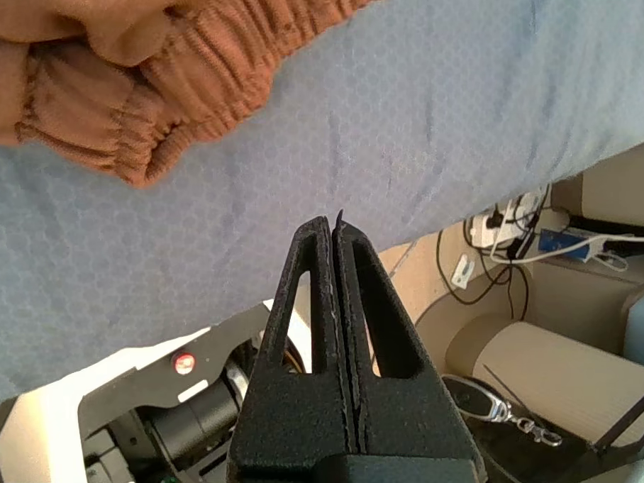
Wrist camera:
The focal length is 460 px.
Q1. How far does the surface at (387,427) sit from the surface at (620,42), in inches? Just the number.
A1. 16.4

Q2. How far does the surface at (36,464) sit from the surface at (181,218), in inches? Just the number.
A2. 18.5

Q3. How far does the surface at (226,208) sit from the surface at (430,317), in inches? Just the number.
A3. 43.5

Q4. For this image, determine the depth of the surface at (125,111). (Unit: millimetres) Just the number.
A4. 126

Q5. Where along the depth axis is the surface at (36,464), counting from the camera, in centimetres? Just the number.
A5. 48.6

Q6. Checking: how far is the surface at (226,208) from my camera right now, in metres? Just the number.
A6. 0.205

